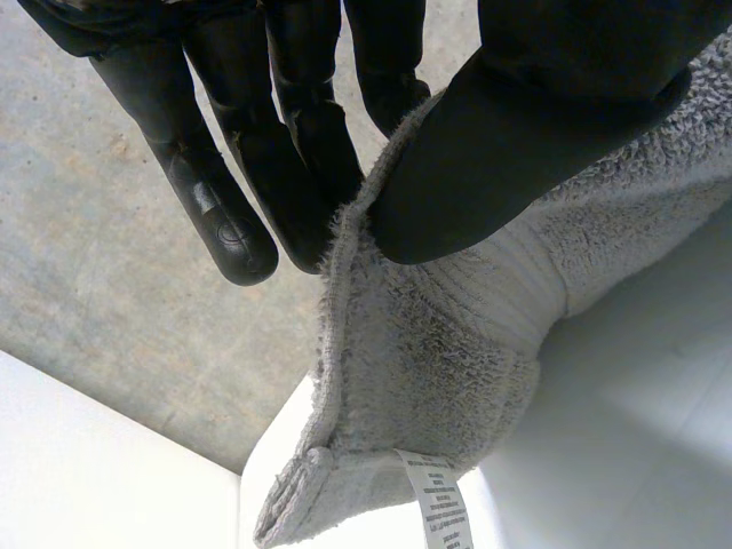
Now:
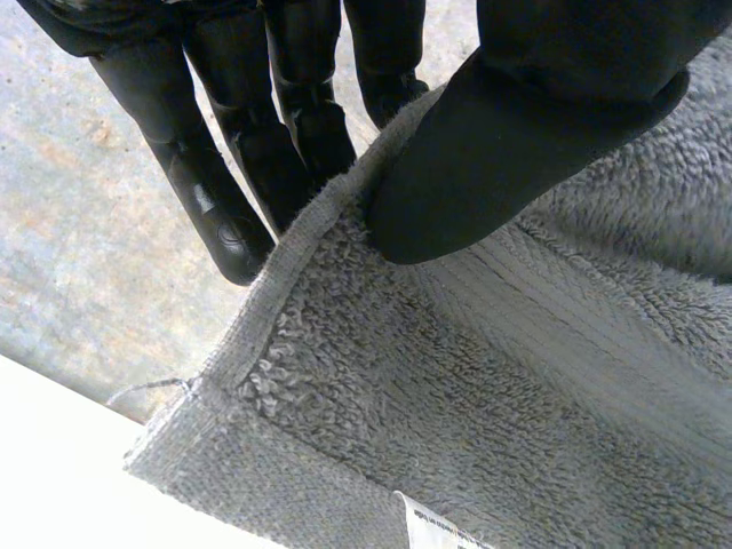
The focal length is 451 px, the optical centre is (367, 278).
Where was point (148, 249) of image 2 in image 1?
[166, 259]
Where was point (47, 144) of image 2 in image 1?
[69, 157]
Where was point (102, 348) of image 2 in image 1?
[121, 356]
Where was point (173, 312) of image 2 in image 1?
[190, 321]
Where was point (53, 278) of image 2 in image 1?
[74, 288]
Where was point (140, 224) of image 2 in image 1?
[158, 234]
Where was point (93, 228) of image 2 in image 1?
[112, 238]
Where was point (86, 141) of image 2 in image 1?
[106, 153]
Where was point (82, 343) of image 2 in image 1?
[102, 352]
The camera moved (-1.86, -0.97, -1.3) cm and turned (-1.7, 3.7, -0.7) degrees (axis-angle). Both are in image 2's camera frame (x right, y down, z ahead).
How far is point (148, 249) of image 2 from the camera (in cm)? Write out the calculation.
In image 1: (166, 259)
Lens distortion: small
Corrected for the turn = (166, 259) rotated by (1.7, -3.7, 0.7) degrees = (130, 242)
Disparity in x = 130 - 148 = -18 px
Pixels from centre = 130 - 367 = -237 px
Depth = (focal length * move right - pixels from centre * move ahead) / disparity = (451 * (-1.86) - (-237) * (-1.3)) / (-18) = (-838.86 - 308.1) / (-18) = -1146.96 / (-18) = 63.7 cm
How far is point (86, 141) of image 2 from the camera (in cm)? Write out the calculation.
In image 1: (106, 153)
Lens distortion: small
Corrected for the turn = (106, 153) rotated by (1.7, -3.7, 0.7) degrees = (65, 129)
Disparity in x = 65 - 86 = -21 px
Pixels from centre = 65 - 367 = -302 px
Depth = (focal length * move right - pixels from centre * move ahead) / disparity = (451 * (-1.86) - (-302) * (-1.3)) / (-21) = (-838.86 - 392.6) / (-21) = -1231.46 / (-21) = 58.6 cm
